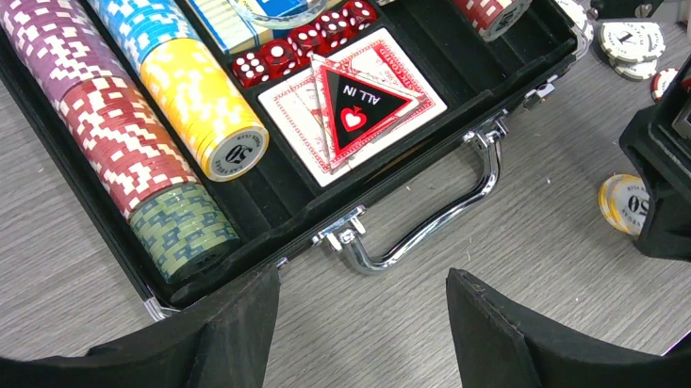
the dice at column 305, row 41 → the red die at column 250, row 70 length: 4 cm
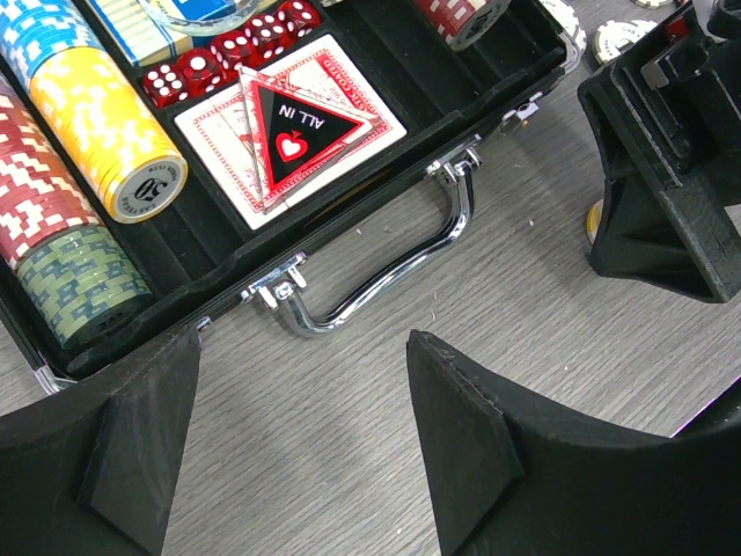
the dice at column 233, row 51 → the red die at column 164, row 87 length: 4 cm
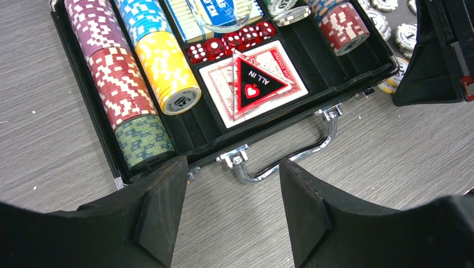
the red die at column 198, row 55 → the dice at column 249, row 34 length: 6 cm
